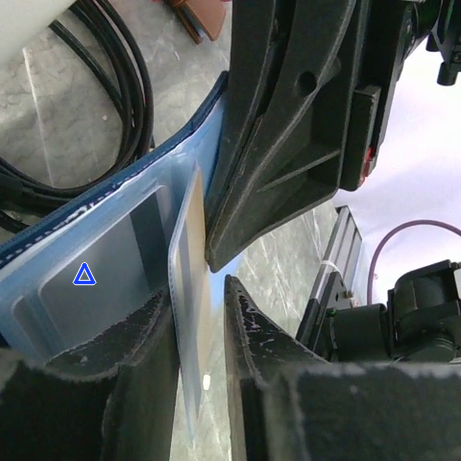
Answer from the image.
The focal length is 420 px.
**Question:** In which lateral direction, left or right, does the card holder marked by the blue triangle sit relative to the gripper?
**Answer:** left

